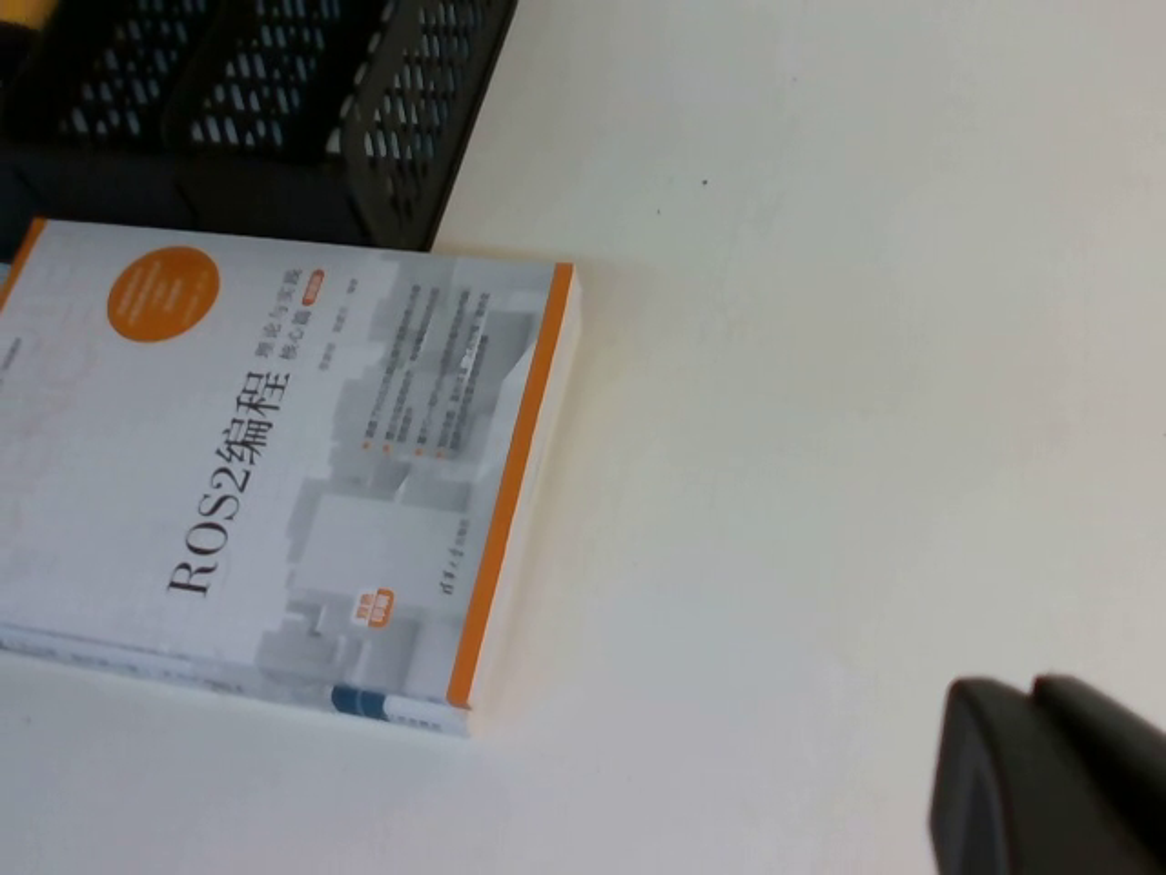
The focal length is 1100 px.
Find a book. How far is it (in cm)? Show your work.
Pixel: (274, 445)
Endpoints: (256, 695), (295, 243)
Size in pixels = √((295 - 256)² + (695 - 243)²) = 454 px
Physical size ≈ 19.5 cm
Depth = focal length · physical size / size in pixels = 1100 · 19.5 / 454 = 47.2 cm
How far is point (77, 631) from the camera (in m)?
0.417
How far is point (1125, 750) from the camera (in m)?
0.097
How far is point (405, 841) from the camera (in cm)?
40.4
